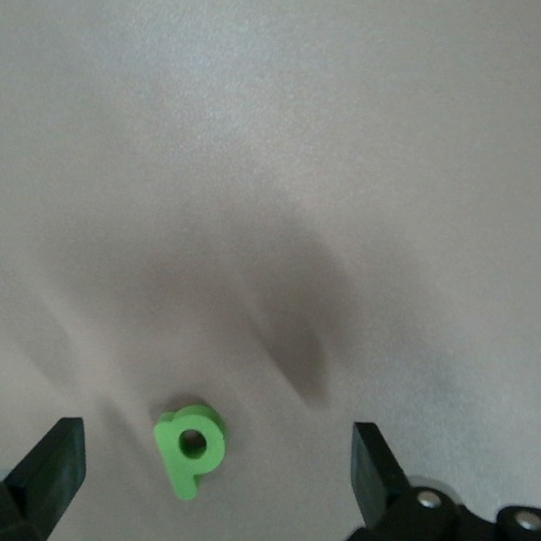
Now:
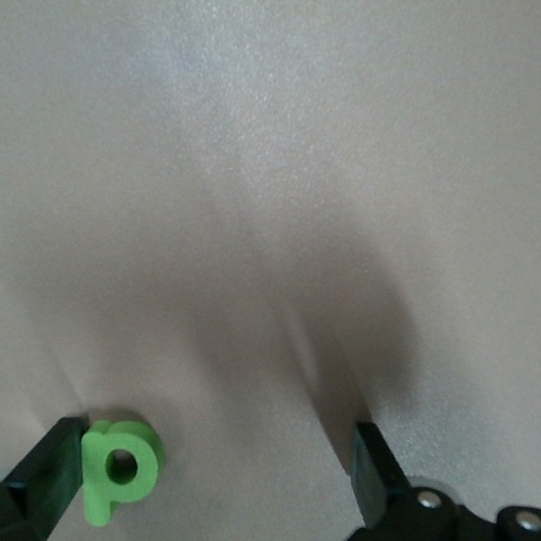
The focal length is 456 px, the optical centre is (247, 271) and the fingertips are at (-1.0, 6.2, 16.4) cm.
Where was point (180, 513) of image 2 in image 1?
[254, 477]
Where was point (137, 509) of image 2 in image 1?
[219, 477]
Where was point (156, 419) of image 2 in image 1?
[213, 401]
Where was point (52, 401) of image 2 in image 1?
[110, 389]
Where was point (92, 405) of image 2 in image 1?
[150, 393]
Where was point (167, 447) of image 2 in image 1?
[229, 422]
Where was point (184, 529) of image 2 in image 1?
[261, 489]
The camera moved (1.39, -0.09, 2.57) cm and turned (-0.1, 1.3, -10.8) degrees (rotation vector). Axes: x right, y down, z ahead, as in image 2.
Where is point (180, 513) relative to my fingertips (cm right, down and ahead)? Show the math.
In image 1: (254, 477)
Lens distortion: small
Without the rotation = (254, 477) rotated by (0.1, -1.3, 10.8) degrees = (205, 473)
Shift in y = 473 - 513 = -40 px
Pixels from centre = 473 - 271 = 202 px
Depth = (focal length * move down - pixels from centre * move ahead) / shift = (456 * (-0.09) - 202 * 2.57) / (-40) = (-41.04 - 519.14) / (-40) = -560.18 / (-40) = 14.0 cm
Right of the camera = (x - centre x) * depth / focal length = (180 - 247) * 14.0 / 456 = -2.1 cm
Down from the camera = (y - centre y) * depth / focal length = (513 - 271) * 14.0 / 456 = 7.4 cm
From the fingertips = (right, down, depth) - fingertips = (-2.1, 7.4, 14.0) - (-1.0, 6.2, 16.4) = (-1.1, 1.2, -2.4) cm
Between the fingers? maybe
